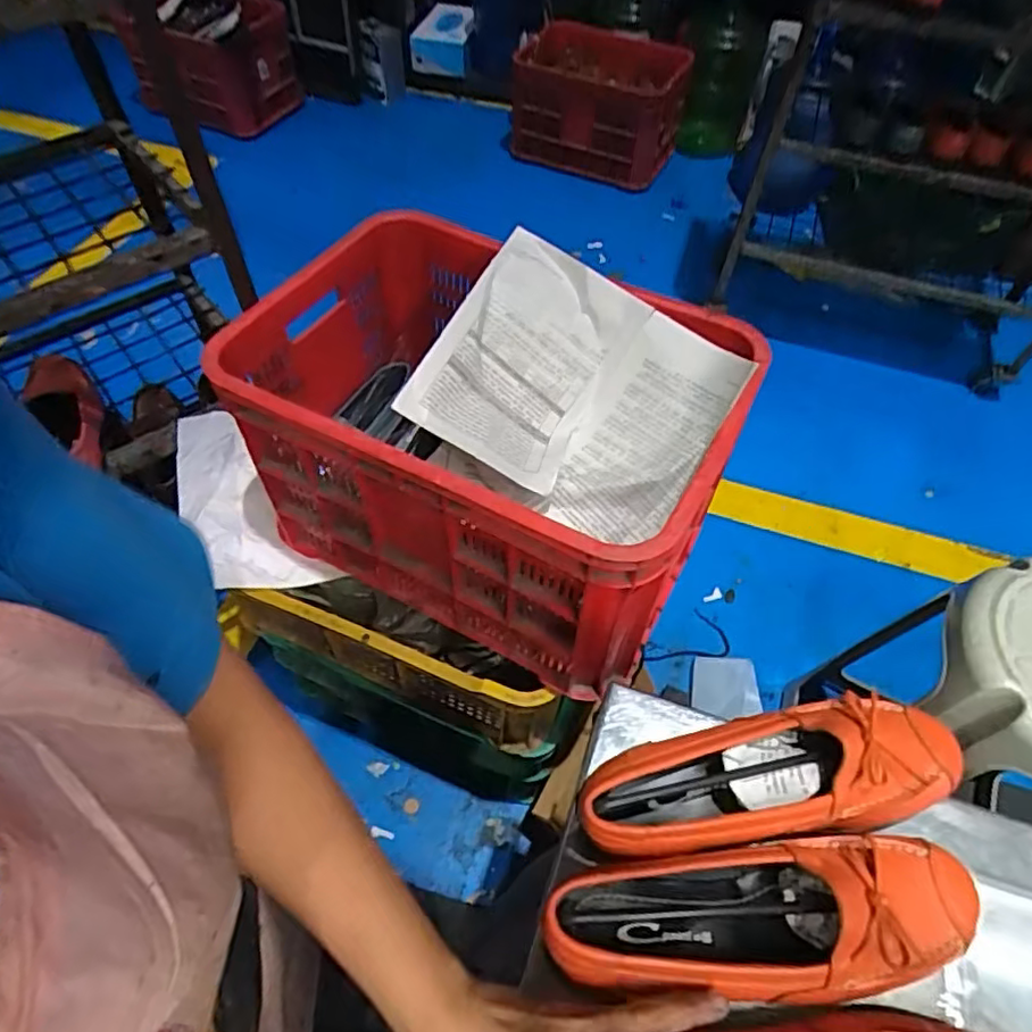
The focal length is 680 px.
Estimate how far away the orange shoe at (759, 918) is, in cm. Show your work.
Opposite edges: (542, 918), (979, 918)
Actual span parallel to the image plane ≈ 25.6 cm
Span in the image = 979 − 542 = 437 px
Distance = focal length × actual span / span in the image = 680 × 25.6 / 437 = 39.8 cm
